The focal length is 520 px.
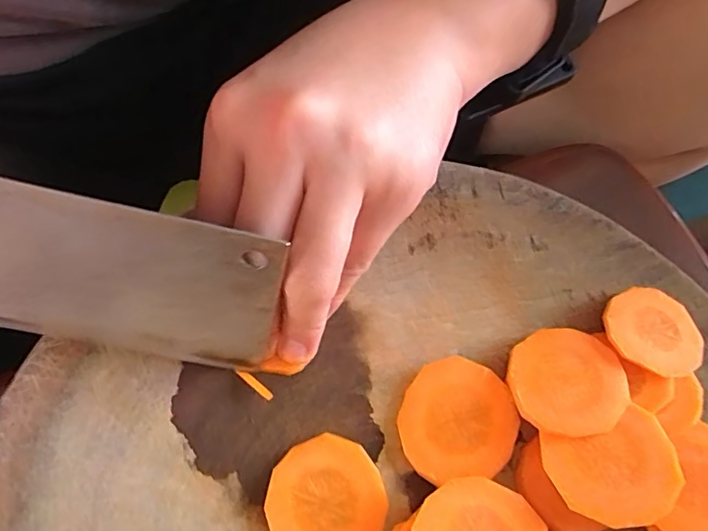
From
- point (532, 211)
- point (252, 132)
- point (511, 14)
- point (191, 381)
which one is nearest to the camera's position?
point (252, 132)

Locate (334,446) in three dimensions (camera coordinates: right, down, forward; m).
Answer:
(-0.008, 0.072, 0.204)

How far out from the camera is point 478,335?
22.5 centimetres

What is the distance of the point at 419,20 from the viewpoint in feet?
0.596

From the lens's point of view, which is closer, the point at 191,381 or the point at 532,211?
the point at 191,381

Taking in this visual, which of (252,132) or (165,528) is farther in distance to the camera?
(165,528)

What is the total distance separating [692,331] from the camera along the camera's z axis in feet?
0.719

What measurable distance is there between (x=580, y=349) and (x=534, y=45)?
0.406 ft

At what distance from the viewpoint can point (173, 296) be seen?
18.0 cm

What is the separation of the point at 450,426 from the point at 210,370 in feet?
0.331

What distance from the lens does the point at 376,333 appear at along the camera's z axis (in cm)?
22.3

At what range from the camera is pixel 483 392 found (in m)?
0.208

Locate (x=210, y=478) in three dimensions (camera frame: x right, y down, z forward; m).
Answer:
(-0.057, 0.084, 0.199)

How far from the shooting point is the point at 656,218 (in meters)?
0.300

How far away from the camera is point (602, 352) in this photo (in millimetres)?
212

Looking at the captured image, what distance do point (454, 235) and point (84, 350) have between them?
6.72 inches

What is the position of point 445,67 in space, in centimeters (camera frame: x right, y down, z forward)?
(3.2, -7.0, 18.4)

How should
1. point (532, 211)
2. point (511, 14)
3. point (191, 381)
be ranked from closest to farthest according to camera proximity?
point (511, 14)
point (191, 381)
point (532, 211)

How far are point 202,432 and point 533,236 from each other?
16.9cm

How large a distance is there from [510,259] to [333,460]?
0.117 metres

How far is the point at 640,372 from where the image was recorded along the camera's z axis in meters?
0.208

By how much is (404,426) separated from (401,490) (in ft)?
0.079

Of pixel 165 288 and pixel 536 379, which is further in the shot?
pixel 536 379
